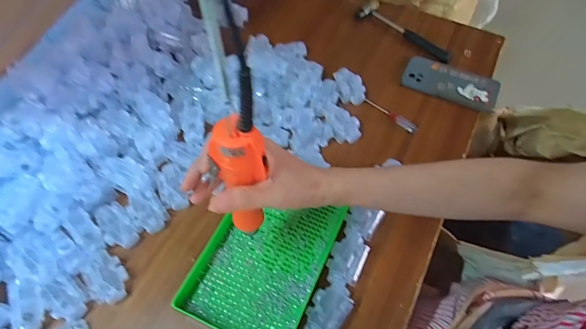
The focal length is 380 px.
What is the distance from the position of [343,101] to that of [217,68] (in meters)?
0.223

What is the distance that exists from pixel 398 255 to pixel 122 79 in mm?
509

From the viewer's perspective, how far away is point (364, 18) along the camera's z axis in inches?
30.19

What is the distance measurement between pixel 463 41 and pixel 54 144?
710 millimetres

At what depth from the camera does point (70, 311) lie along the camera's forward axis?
0.461m

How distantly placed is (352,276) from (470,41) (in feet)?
1.694

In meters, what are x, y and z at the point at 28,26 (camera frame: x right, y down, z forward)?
(-0.394, -0.205, 0.564)

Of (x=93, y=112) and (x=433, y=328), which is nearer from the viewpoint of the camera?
(x=433, y=328)

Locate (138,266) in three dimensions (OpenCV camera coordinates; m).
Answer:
(-0.210, 0.138, 0.515)

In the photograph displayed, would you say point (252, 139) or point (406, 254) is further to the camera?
point (406, 254)

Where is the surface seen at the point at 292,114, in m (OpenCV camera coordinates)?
(-0.001, -0.078, 0.598)

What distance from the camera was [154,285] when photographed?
50.3 centimetres

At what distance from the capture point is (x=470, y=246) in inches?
24.52

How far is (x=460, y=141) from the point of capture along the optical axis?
23.87 inches

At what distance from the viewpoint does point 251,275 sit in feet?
1.618

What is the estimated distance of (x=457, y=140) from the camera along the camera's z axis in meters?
0.609

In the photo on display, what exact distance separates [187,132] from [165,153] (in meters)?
0.047

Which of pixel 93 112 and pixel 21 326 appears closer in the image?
pixel 21 326

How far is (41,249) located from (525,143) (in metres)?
0.886

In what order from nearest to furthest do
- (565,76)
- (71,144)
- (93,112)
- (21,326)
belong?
(21,326) → (71,144) → (93,112) → (565,76)

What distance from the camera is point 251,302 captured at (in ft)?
1.561

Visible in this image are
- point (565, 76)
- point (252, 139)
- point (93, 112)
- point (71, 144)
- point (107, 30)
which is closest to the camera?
point (252, 139)

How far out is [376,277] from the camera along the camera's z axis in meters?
0.497
